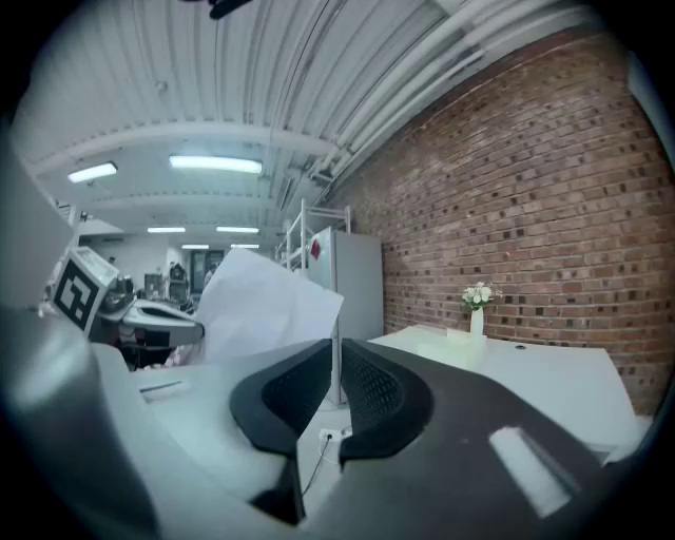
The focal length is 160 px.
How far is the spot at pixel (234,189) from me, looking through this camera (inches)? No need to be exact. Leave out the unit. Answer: 110
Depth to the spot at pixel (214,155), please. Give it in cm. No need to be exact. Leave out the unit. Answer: 136
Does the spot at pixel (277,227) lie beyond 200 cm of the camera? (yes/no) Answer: Yes.
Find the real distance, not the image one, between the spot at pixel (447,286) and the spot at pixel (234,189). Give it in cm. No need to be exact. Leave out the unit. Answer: 382
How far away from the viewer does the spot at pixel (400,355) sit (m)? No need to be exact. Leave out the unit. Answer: 0.08
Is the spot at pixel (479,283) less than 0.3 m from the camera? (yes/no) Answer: No.
